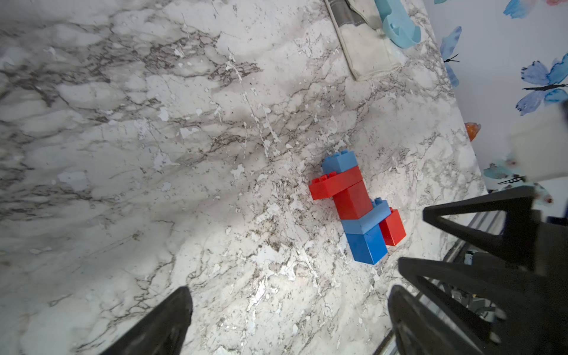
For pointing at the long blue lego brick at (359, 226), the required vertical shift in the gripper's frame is down.
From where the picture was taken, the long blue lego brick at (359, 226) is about 24.5cm away.
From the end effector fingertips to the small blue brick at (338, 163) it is 17.5cm.
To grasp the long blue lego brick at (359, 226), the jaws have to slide right.
